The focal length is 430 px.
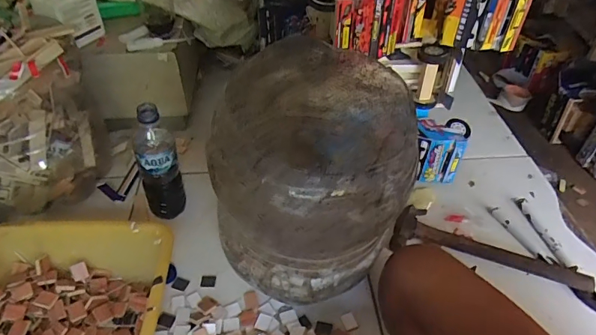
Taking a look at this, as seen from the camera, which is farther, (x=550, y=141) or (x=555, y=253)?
(x=550, y=141)

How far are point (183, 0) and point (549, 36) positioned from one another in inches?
42.17

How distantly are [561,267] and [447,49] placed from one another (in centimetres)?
38.4

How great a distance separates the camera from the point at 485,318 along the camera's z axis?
0.508 metres

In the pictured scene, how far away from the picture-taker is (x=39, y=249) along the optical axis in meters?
0.607

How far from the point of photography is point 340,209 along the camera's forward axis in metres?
0.412

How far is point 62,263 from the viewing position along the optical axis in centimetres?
61.9

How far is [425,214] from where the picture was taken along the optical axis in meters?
0.768

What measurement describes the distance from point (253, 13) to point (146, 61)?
1.258ft

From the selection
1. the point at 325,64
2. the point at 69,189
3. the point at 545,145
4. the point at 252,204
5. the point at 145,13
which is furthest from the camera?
the point at 545,145

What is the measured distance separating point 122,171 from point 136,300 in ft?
1.084

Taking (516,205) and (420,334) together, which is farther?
(516,205)

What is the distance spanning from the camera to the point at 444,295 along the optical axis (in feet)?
1.731

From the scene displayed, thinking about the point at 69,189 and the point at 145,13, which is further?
the point at 145,13

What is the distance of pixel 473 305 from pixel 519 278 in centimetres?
19.7

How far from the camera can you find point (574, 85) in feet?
3.679

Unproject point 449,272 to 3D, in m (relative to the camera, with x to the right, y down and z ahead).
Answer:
(0.193, 0.134, 0.553)

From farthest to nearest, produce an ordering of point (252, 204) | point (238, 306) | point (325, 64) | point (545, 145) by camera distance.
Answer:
point (545, 145)
point (238, 306)
point (325, 64)
point (252, 204)

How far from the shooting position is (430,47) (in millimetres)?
708

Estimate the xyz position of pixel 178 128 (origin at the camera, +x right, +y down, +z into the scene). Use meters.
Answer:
(-0.257, -0.084, 0.925)

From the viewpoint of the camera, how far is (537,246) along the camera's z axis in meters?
0.709

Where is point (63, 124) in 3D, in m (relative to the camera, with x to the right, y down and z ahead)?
(-0.375, -0.069, 0.688)

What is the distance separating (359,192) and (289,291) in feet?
0.709
